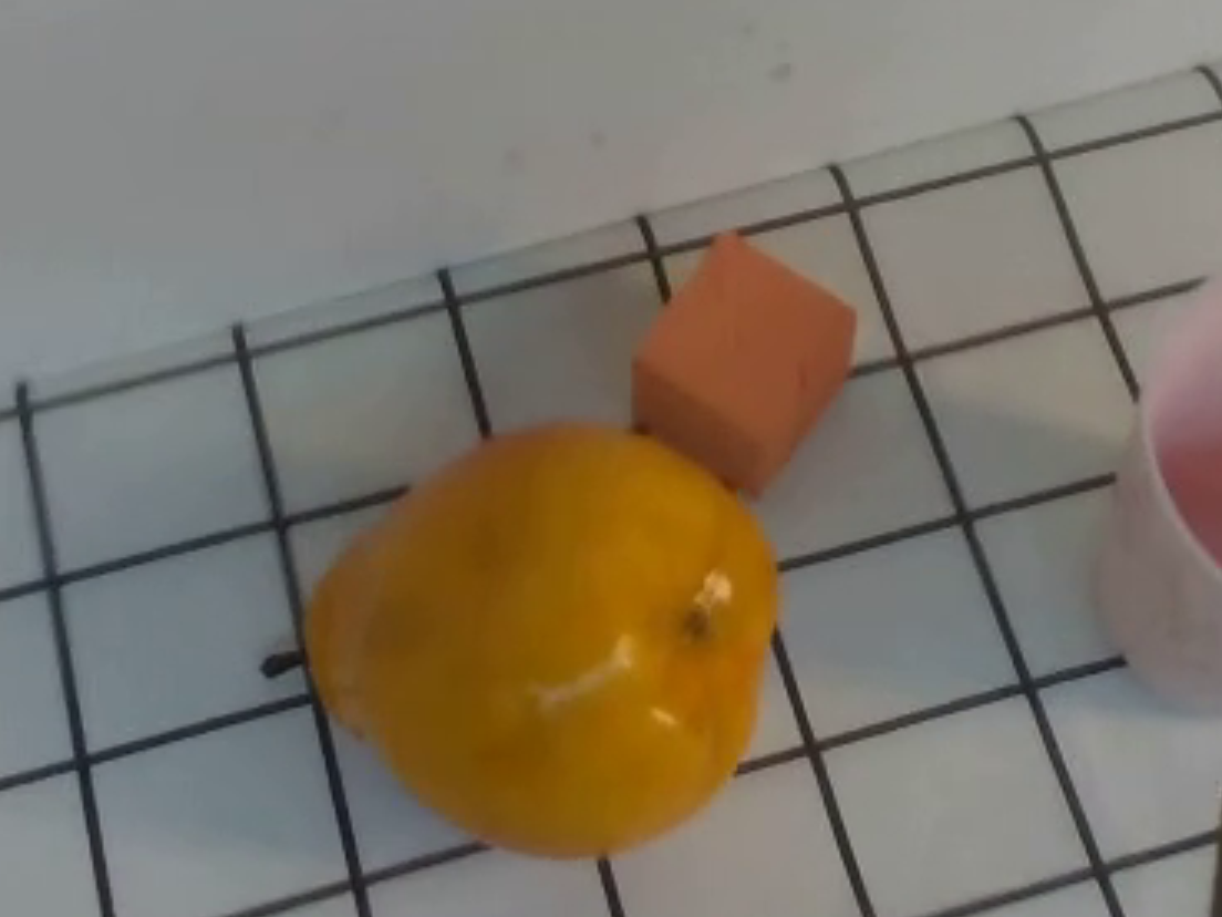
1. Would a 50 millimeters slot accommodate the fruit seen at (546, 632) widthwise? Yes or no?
no
